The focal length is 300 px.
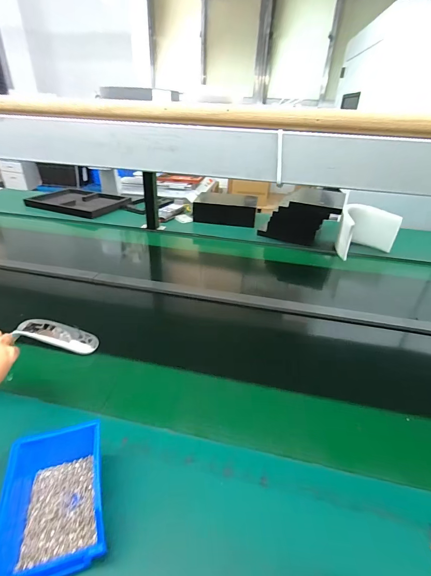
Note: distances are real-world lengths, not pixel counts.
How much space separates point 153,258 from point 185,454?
36.97 inches

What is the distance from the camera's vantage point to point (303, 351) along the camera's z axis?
957mm

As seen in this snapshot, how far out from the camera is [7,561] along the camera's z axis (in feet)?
1.06

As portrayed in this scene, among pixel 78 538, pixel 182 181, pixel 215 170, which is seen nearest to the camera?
pixel 215 170

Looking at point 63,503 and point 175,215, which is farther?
point 175,215

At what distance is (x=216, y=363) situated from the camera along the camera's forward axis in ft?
3.78

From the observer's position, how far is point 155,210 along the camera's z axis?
1.18 metres

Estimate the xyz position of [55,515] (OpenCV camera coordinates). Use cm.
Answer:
(-19.9, 28.1, 37.1)

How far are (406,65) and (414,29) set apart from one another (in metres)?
0.12

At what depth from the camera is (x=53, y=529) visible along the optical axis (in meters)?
0.36

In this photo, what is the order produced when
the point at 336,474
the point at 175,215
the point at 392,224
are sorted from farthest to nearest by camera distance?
the point at 175,215
the point at 392,224
the point at 336,474

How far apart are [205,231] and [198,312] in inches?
14.61

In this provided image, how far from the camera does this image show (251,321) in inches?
42.70

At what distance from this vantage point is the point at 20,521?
14.19 inches

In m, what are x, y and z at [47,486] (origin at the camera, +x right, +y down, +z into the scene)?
(-0.223, 0.263, 0.397)

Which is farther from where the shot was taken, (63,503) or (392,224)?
(392,224)

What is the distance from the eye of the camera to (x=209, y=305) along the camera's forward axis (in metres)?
1.15

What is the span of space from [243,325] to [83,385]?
65.8cm

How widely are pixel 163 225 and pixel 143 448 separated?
929 mm

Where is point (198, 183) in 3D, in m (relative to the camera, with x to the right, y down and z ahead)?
(-0.102, -0.633, 1.814)

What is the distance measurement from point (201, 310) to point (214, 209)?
44.4 cm

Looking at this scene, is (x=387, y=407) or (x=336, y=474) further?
(x=387, y=407)

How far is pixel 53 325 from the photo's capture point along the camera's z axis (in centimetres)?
63.6
